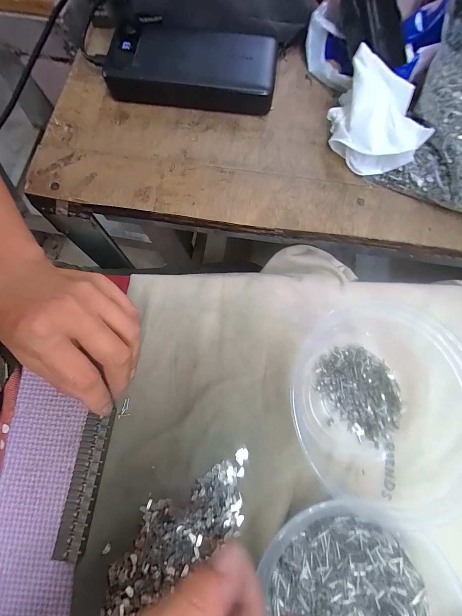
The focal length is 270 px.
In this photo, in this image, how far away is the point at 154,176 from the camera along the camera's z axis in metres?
0.240

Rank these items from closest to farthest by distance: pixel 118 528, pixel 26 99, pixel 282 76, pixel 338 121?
pixel 118 528 → pixel 338 121 → pixel 282 76 → pixel 26 99

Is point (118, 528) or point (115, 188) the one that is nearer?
point (118, 528)

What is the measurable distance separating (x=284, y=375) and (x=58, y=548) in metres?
0.197

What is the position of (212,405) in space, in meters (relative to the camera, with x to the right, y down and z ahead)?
(-0.015, 0.078, 0.215)

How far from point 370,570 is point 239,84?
384 mm

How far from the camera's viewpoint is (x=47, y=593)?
18.5 centimetres

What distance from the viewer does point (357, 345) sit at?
9.23 inches

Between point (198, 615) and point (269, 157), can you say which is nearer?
point (198, 615)

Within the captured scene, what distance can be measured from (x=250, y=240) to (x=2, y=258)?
0.217 metres

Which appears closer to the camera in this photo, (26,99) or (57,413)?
(57,413)

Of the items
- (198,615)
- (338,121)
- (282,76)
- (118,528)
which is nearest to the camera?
(198,615)

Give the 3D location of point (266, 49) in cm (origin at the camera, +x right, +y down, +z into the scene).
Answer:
(3.4, -24.6, 25.7)

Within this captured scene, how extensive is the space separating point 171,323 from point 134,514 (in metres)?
0.143

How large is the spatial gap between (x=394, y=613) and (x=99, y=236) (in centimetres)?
37.9

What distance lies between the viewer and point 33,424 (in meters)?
0.213

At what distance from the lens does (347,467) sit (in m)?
0.207

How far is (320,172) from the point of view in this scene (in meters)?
0.244

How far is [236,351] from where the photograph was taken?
22.5 cm

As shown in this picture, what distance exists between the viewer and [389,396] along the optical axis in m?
0.223

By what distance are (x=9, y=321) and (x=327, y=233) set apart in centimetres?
23.8

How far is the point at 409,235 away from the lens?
9.09 inches

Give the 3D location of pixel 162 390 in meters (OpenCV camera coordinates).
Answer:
(-0.056, 0.068, 0.221)
